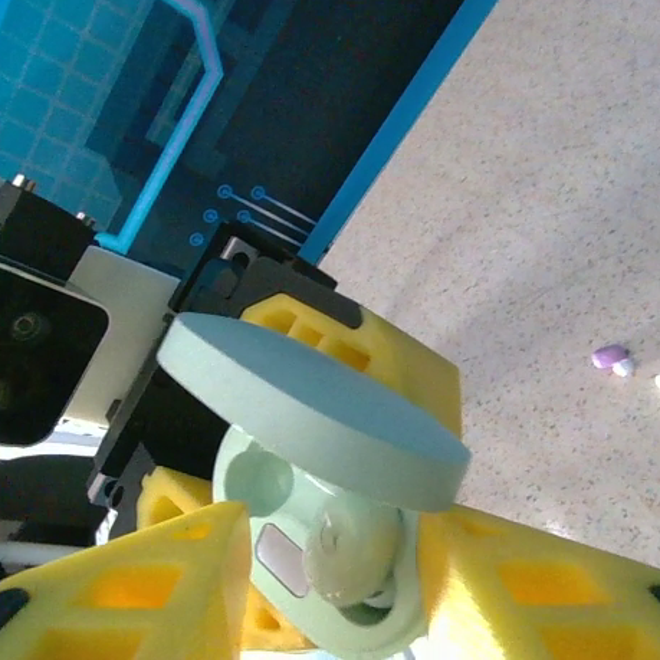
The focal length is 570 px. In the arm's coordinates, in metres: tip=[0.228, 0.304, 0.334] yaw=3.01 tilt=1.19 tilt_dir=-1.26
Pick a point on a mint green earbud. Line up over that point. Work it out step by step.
Mint green earbud: pixel (353, 552)
Where the gripper would land: (365, 535)
Error right in the picture ≈ -0.003 m
Error up in the picture ≈ -0.003 m
Picture right, in the arm's axes = (cos(yaw), sin(yaw)) = (cos(3.01), sin(3.01)) = (-0.991, 0.131)
Picture up, in the arm's axes = (-sin(yaw), cos(yaw)) = (-0.131, -0.991)
Move = error right * picture right + error up * picture up = -0.003 * (-0.991, 0.131) + (-0.003) * (-0.131, -0.991) = (0.003, 0.003) m
Goal = tip + move = (0.228, 0.304) + (0.003, 0.003) = (0.231, 0.307) m
Length of the move = sqrt(0.003^2 + 0.003^2) = 0.004 m
Lined up already (within 0.02 m)? 0.004 < 0.02, so yes
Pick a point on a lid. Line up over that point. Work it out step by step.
Lid: pixel (309, 409)
Where the gripper would land: (365, 535)
Error right in the picture ≈ 0.017 m, ignoring height (the point only appears left of the landing spot because of the viewpoint)
Error up in the picture ≈ 0.011 m
Picture right, in the arm's axes = (cos(yaw), sin(yaw)) = (cos(3.01), sin(3.01)) = (-0.991, 0.131)
Picture up, in the arm's axes = (-sin(yaw), cos(yaw)) = (-0.131, -0.991)
Move = error right * picture right + error up * picture up = 0.017 * (-0.991, 0.131) + 0.011 * (-0.131, -0.991) = (-0.018, -0.009) m
Goal = tip + move = (0.228, 0.304) + (-0.018, -0.009) = (0.210, 0.295) m
Length of the move = sqrt((-0.018)^2 + (-0.009)^2) = 0.02012 m
Lined up already (within 0.02 m)? 0.02012 >= 0.02, so no
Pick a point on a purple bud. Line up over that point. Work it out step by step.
Purple bud: pixel (608, 357)
Where the gripper would land: (365, 535)
Error right in the picture ≈ -0.053 m, ignoring height (the point only appears right of the landing spot because of the viewpoint)
Error up in the picture ≈ 0.157 m
Picture right, in the arm's axes = (cos(yaw), sin(yaw)) = (cos(3.01), sin(3.01)) = (-0.991, 0.131)
Picture up, in the arm's axes = (-sin(yaw), cos(yaw)) = (-0.131, -0.991)
Move = error right * picture right + error up * picture up = -0.053 * (-0.991, 0.131) + 0.157 * (-0.131, -0.991) = (0.032, -0.163) m
Goal = tip + move = (0.228, 0.304) + (0.032, -0.163) = (0.260, 0.141) m
Length of the move = sqrt(0.032^2 + (-0.163)^2) = 0.166 m
Lined up already (within 0.02 m)? 0.166 >= 0.02, so no
